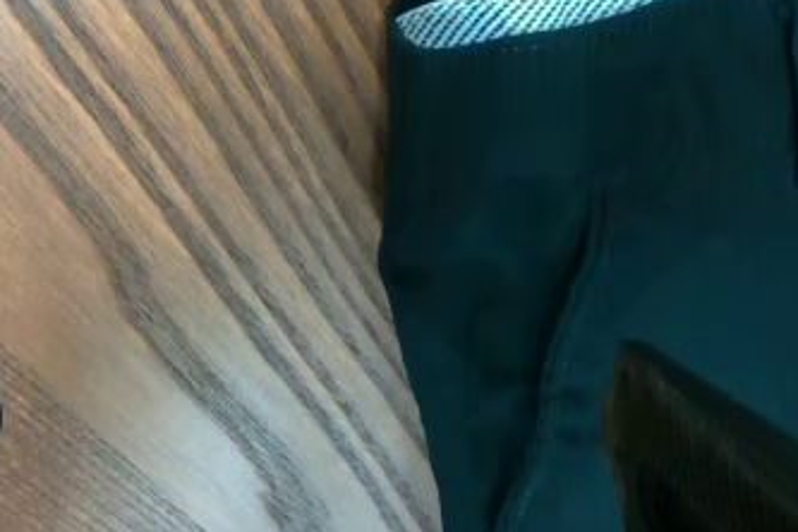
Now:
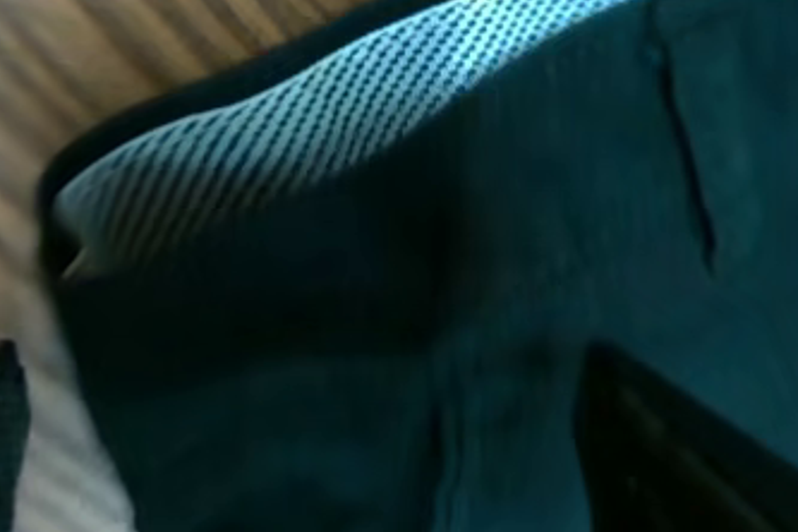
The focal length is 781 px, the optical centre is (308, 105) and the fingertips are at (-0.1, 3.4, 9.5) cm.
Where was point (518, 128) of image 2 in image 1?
[678, 41]
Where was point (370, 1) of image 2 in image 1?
out of view
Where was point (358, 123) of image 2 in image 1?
[574, 18]
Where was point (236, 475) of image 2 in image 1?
[442, 238]
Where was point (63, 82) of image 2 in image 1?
out of view
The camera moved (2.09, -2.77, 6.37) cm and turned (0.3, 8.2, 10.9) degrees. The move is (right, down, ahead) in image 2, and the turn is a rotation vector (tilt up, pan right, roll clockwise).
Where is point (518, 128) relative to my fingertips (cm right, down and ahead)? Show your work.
Same point in image 1: (678, 41)
Lens distortion: small
Corrected for the turn = (678, 41) rotated by (-0.3, -8.2, -10.9) degrees = (532, -7)
Parallax in y = -7 - 128 = -135 px
Pixels from centre = -7 - 105 = -112 px
Depth = (focal length · move down - pixels from centre · move ahead) / parallax = (781 · (-2.77) - (-112) · 6.37) / (-135) = (-2163.37 - (-713.44)) / (-135) = -1449.93 / (-135) = 10.7 cm
Right of the camera = (x - centre x) · depth / focal length = (518 - 308) · 10.7 / 781 = 2.9 cm
Down from the camera = (y - centre y) · depth / focal length = (128 - 105) · 10.7 / 781 = 0.3 cm
From the fingertips = (right, down, depth) - fingertips = (2.9, 0.3, 10.7) - (-0.1, 3.4, 9.5) = (3.0, -3.1, 1.2) cm
Between the fingers? no
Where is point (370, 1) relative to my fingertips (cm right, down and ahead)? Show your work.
Same point in image 1: out of view, so can't triangulate
Depth by eye ≈ 10.3 cm
Right of the camera = (x - centre x) · depth / focal length = (370 - 308) · 10.3 / 781 = 0.8 cm
Down from the camera = (y - centre y) · depth / focal length = (1 - 105) · 10.3 / 781 = -1.4 cm
From the fingertips = (right, down, depth) - fingertips = (0.8, -1.4, 10.3) - (-0.1, 3.4, 9.5) = (0.9, -4.8, 0.8) cm
Between the fingers? no
